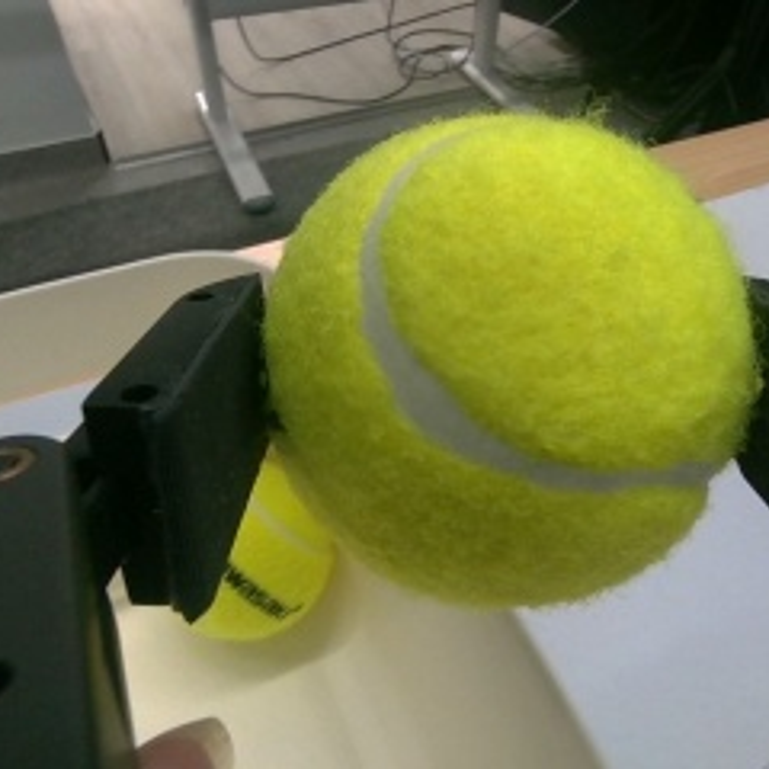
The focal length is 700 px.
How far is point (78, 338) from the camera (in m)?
0.214
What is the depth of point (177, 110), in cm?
183.9
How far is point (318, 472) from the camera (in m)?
0.096
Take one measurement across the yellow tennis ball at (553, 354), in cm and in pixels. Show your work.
Real size ≈ 6.7 cm
Edge pixels: (270, 382), (752, 335)
Size in the image = √((752 − 270)² + (382 − 335)²) = 484 px
